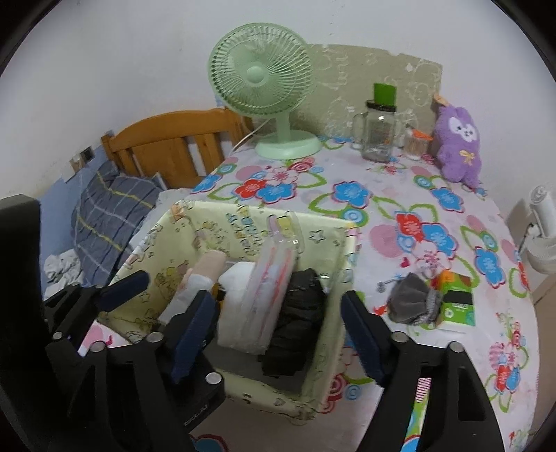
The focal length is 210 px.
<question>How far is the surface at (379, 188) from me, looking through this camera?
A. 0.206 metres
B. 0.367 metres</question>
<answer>B.</answer>
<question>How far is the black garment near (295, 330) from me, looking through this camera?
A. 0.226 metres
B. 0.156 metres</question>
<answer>B.</answer>
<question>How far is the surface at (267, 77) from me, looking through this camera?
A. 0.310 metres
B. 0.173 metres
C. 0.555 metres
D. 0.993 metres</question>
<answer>A.</answer>
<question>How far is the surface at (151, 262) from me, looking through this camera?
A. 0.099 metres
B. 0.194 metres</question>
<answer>B.</answer>
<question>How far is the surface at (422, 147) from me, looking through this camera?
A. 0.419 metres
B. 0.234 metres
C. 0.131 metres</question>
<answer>A.</answer>
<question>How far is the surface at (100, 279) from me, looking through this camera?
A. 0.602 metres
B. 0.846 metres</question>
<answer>A.</answer>
